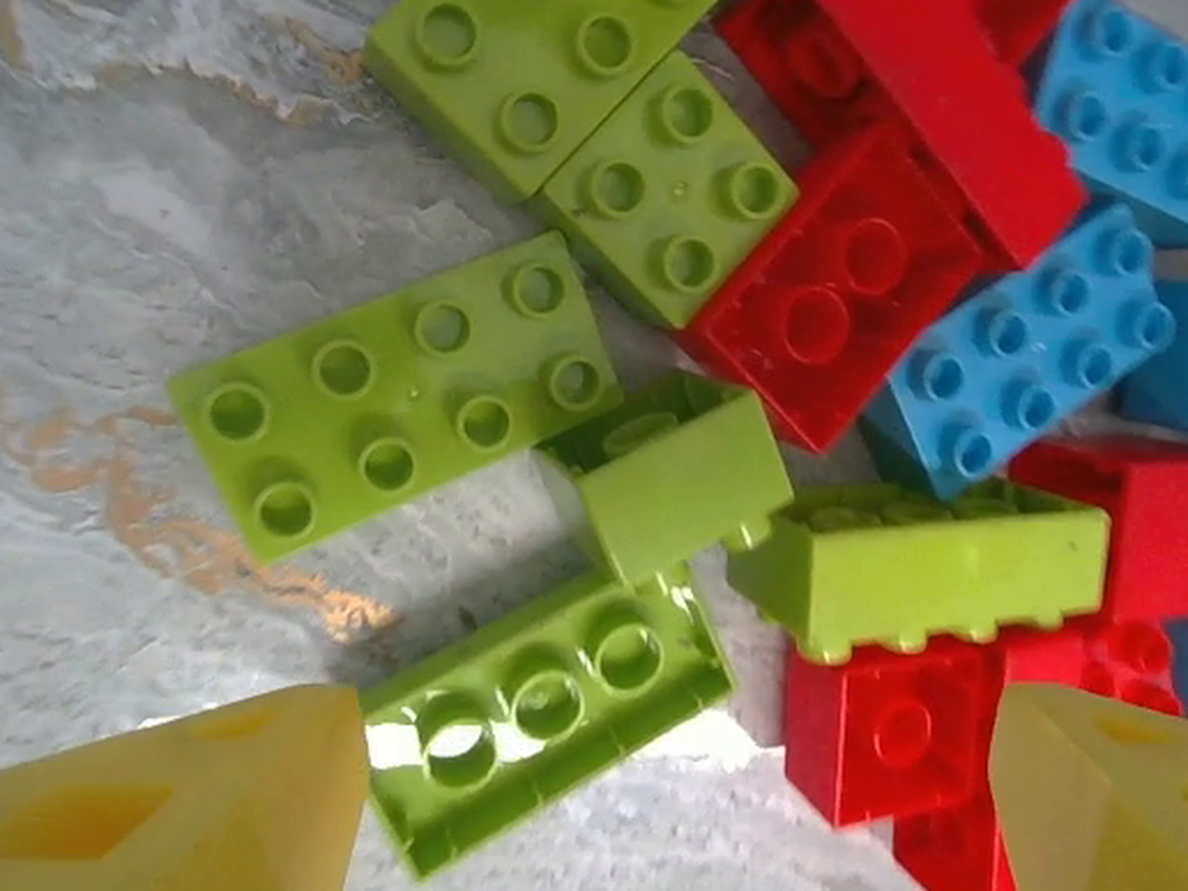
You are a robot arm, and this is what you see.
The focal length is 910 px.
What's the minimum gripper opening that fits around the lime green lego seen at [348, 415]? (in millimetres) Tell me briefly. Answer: 30 mm wide.
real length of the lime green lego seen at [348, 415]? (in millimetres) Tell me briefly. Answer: It's about 62 mm long.
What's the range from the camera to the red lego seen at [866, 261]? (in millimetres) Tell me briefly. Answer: About 157 mm.
